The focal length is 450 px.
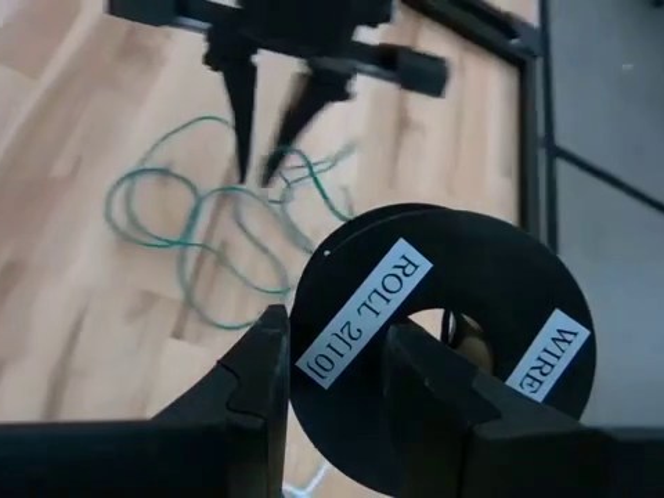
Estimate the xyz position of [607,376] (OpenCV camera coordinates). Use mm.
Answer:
(1017, 474, 1738)

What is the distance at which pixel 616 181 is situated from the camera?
2191mm

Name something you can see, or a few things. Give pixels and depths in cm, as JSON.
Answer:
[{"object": "black spool", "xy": [493, 270], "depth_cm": 10.6}]

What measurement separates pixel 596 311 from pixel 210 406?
6.777 feet

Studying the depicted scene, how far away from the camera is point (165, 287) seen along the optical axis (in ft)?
1.179

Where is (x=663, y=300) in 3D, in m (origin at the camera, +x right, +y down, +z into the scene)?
(1.418, 0.223, 2.040)

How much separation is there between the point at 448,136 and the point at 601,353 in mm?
1559

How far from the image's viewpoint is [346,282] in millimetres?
103

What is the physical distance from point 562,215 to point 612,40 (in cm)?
140.6

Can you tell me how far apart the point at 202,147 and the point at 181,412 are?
1.290 ft

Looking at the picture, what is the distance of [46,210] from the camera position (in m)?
0.336

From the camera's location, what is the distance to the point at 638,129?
2444mm

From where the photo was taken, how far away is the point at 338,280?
103 mm

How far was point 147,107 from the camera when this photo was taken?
1.330 ft

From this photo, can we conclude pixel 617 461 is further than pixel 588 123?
No

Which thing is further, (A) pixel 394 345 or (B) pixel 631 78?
(B) pixel 631 78

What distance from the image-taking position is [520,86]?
679 millimetres

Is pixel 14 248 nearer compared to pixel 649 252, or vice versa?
pixel 14 248
